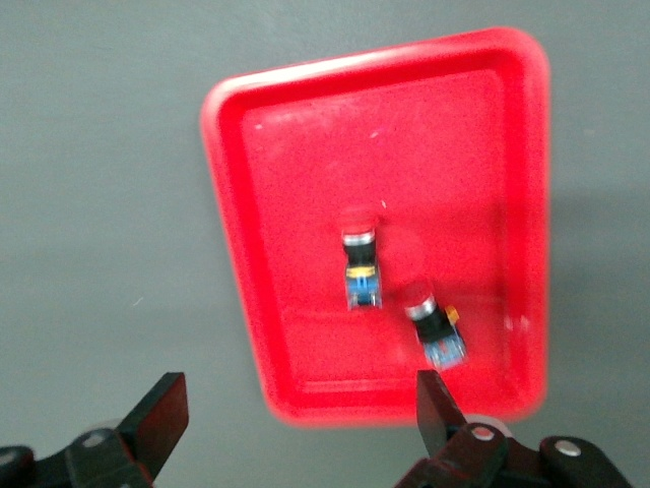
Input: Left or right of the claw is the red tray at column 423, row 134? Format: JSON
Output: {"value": "right"}
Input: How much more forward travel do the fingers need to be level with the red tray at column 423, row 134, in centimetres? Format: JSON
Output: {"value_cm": 17.5}
